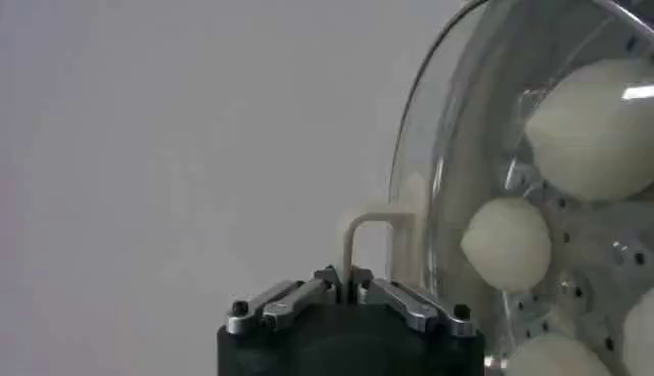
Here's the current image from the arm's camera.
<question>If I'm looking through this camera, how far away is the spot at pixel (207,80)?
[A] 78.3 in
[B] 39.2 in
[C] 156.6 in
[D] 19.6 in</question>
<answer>D</answer>
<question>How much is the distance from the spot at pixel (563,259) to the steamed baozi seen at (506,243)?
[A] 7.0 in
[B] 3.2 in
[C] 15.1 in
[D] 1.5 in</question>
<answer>D</answer>
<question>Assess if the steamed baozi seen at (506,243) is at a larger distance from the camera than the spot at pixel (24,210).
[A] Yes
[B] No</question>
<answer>B</answer>
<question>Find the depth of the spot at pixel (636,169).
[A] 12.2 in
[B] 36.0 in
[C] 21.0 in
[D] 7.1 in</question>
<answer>D</answer>
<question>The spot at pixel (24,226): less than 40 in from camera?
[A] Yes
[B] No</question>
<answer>A</answer>
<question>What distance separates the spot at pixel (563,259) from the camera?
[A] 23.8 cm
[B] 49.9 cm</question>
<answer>A</answer>
